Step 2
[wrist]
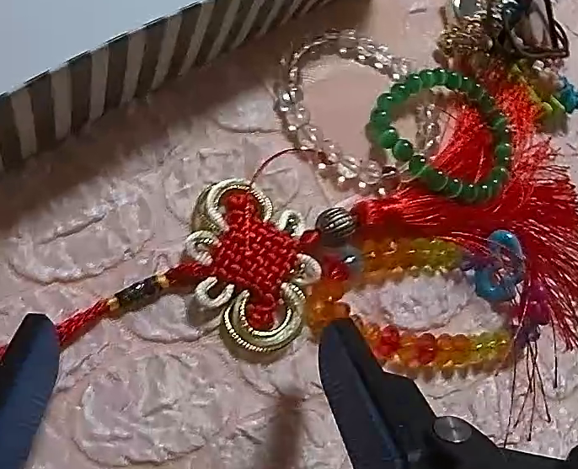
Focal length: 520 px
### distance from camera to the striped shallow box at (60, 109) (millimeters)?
121 millimeters

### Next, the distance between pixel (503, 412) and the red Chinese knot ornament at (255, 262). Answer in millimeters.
101 millimeters

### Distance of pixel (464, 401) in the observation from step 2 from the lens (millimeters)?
156 millimeters

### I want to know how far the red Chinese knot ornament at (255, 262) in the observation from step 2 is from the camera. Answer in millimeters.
143 millimeters

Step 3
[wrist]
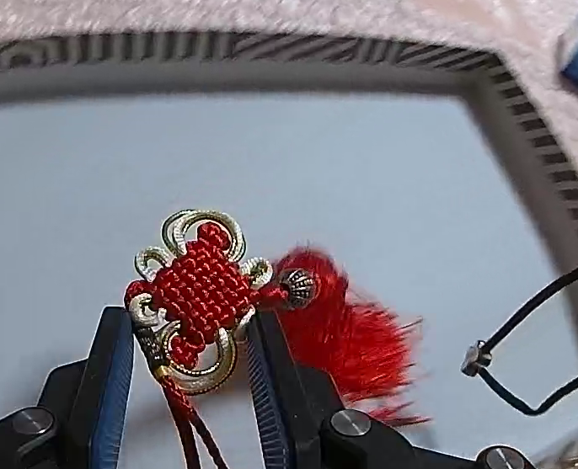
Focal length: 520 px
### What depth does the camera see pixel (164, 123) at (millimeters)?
238 millimeters

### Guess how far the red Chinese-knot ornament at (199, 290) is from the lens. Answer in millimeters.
127 millimeters

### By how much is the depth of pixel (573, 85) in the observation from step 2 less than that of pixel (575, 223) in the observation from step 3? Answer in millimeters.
53 millimeters

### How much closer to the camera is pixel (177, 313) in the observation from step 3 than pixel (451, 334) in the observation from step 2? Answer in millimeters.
37 millimeters

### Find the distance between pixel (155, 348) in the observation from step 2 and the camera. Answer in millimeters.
131 millimeters

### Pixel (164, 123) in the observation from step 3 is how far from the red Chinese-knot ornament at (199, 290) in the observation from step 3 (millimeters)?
134 millimeters

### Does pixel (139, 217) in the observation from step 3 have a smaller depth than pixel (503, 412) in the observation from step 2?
no

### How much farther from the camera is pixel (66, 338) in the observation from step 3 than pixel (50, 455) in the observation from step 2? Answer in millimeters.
63 millimeters

